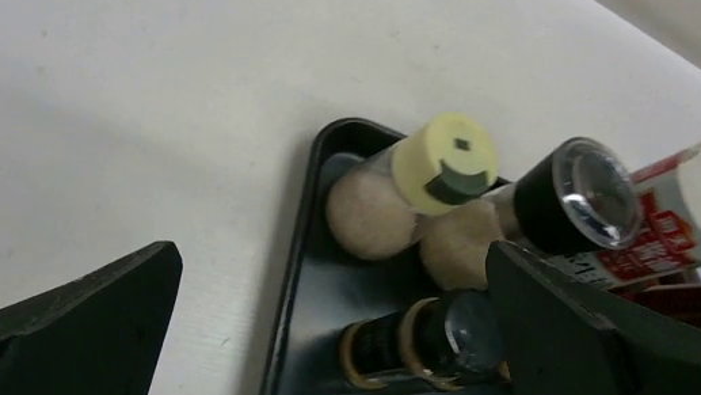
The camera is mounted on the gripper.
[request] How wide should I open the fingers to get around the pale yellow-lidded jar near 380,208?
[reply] 1.8in.
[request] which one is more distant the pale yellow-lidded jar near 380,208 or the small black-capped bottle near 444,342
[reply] The pale yellow-lidded jar.
